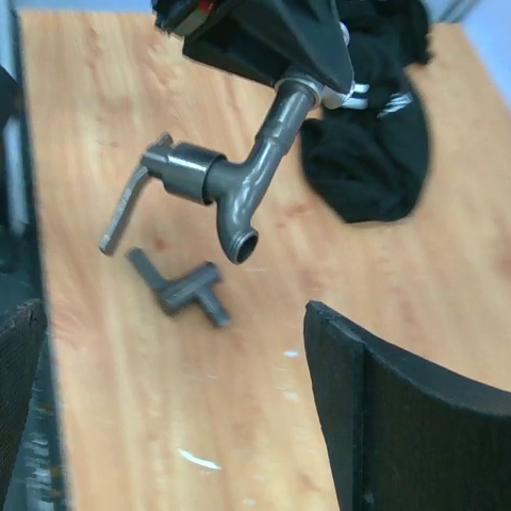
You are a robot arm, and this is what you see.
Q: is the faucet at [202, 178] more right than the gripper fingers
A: yes
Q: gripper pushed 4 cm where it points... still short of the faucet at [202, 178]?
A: yes
